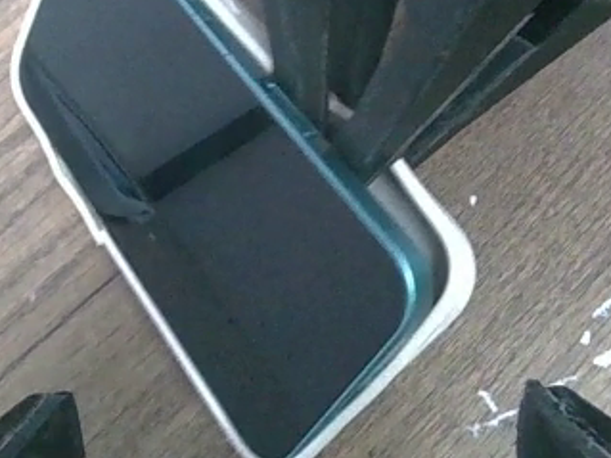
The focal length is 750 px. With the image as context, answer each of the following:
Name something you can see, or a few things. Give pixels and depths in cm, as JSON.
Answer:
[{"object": "white phone case", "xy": [452, 271], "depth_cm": 15.0}]

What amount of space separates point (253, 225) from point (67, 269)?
77 millimetres

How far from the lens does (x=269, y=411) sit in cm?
17.4

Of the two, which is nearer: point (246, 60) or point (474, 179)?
point (246, 60)

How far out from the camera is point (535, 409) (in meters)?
0.09

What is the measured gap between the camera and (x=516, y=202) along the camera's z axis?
0.664 feet

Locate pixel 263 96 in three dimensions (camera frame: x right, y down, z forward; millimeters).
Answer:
(-9, -29, 162)

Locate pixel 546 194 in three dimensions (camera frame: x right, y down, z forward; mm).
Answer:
(65, -9, 201)

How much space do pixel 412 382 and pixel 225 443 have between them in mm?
50

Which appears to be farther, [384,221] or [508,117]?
[508,117]

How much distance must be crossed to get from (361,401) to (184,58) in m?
0.09

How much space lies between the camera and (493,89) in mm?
151

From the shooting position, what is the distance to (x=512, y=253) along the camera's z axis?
0.20 meters

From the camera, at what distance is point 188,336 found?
191 millimetres

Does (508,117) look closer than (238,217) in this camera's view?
No

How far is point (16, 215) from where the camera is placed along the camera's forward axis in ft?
0.74

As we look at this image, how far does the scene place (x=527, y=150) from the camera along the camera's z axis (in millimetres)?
206

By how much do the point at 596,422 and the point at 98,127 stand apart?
0.527ft
